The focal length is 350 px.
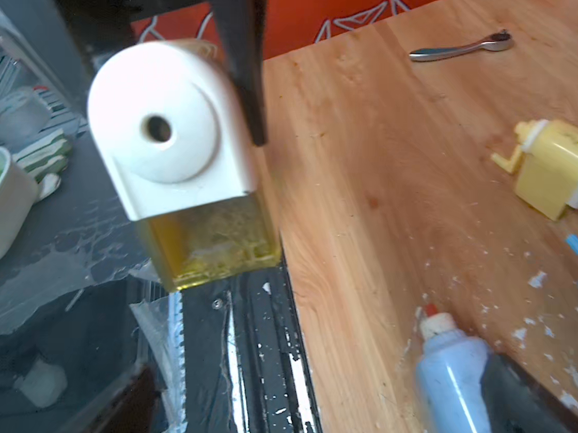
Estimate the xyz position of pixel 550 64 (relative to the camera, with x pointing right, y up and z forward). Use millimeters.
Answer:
(374, 202, 445)

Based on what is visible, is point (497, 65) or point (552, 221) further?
point (497, 65)

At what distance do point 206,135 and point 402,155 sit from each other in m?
0.376

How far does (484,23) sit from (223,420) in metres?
0.631

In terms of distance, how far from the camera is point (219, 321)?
1.257 ft

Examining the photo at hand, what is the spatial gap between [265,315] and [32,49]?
11.96 inches

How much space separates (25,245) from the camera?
20.24 inches

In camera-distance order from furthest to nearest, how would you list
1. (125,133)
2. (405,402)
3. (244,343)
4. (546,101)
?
(546,101) > (244,343) > (405,402) > (125,133)

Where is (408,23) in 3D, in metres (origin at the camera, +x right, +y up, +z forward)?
(0.213, 0.320, 0.571)

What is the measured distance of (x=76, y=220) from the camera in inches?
20.35

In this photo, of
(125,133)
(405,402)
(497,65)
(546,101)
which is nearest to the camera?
(125,133)

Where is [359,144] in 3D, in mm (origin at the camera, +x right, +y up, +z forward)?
(97, 93, 459)

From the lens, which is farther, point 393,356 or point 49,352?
point 49,352

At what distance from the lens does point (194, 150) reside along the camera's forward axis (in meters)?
0.103

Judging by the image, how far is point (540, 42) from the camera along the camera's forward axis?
0.471 meters

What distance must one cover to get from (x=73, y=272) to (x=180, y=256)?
415 millimetres

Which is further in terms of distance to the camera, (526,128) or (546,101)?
(546,101)

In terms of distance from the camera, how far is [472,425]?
0.211 m

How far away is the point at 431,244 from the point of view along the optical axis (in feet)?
1.191

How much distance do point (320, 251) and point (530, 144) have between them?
236 mm

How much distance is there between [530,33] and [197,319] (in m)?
0.606

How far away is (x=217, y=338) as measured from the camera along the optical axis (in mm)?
375

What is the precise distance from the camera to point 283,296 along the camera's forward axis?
0.380 m
